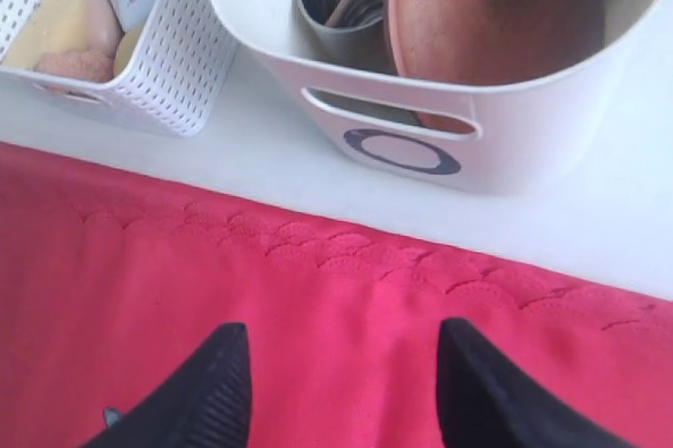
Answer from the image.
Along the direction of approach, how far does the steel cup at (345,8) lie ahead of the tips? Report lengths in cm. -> 20.8 centimetres
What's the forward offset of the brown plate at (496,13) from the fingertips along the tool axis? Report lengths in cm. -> 19.1 centimetres
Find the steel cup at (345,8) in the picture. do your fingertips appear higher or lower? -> lower
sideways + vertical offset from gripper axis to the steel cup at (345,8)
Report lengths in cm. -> right: 0.6 centimetres, up: 6.8 centimetres
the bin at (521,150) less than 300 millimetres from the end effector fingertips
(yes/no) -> yes
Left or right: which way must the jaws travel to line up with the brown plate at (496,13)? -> right
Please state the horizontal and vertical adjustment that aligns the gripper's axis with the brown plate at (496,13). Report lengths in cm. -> right: 8.0 centimetres, up: 6.6 centimetres
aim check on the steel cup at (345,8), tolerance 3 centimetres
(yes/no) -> no
